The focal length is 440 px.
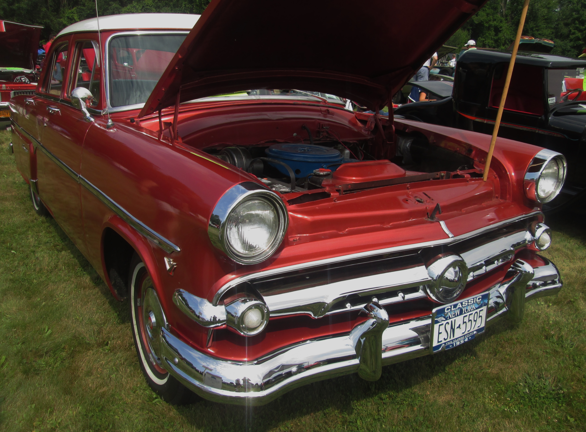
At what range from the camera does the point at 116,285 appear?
2.15m

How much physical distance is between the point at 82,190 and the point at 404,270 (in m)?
1.63

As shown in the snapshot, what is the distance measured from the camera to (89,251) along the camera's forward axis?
2309 mm

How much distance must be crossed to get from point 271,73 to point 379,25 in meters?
0.61

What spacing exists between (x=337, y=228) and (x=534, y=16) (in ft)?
116

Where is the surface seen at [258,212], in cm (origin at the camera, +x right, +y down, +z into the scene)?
(-11, -1, 139)

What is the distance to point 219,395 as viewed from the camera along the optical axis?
139 centimetres

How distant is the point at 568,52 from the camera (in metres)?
27.0

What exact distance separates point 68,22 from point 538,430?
34.9m

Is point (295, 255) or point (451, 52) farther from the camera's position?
point (451, 52)

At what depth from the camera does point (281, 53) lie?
2207 millimetres

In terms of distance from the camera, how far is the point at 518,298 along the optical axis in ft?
6.45

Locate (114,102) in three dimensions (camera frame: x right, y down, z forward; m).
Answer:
(-0.97, -0.61, 2.37)

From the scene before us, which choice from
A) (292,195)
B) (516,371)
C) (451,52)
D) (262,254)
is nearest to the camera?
(262,254)

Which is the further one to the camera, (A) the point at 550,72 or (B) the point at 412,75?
(A) the point at 550,72

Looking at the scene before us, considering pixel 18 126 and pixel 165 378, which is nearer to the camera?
pixel 165 378

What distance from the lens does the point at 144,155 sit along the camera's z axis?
5.76 feet

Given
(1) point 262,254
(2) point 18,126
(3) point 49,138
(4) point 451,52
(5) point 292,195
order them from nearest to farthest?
(1) point 262,254
(5) point 292,195
(3) point 49,138
(2) point 18,126
(4) point 451,52

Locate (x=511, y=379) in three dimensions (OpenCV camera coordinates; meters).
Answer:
(1.05, 0.79, 2.11)

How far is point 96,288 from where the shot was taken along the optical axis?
9.23 feet

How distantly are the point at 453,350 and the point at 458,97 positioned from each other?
3.53 meters

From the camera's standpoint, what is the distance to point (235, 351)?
1.47m

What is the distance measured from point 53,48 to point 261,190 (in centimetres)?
272
